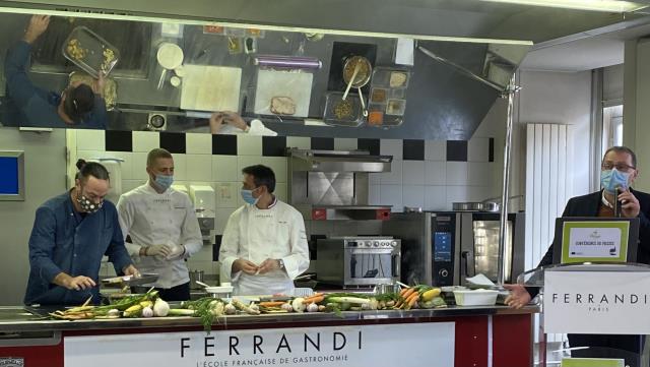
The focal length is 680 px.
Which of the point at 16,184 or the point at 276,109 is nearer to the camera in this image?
the point at 276,109

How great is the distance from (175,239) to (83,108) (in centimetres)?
170

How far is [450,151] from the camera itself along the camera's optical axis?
22.7ft

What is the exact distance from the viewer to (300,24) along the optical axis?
4.05 metres

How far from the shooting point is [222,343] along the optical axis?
137 inches

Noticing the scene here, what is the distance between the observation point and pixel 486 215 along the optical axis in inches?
242

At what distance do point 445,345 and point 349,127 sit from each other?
1.41m

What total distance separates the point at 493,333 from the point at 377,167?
7.79 feet

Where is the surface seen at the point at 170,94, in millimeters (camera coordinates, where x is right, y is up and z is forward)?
(-859, 496, 3783)

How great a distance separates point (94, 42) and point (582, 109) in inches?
217

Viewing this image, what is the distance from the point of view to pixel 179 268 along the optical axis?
16.8 feet

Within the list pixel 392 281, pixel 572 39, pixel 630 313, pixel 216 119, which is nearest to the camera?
pixel 630 313

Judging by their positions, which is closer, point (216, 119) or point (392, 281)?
point (216, 119)

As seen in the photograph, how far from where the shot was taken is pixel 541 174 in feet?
23.5

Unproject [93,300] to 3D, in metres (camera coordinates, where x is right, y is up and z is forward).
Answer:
(-1.39, -0.70, 4.10)

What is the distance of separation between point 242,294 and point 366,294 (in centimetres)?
121

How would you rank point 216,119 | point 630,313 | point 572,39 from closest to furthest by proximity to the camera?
point 630,313 < point 216,119 < point 572,39

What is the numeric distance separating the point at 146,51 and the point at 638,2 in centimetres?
259

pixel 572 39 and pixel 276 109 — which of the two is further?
pixel 572 39

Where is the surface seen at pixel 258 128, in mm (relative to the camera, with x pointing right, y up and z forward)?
(-390, 321, 3994)

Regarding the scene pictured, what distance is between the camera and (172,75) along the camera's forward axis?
371cm

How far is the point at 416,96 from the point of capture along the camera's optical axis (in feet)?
14.0

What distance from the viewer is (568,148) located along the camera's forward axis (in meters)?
7.25
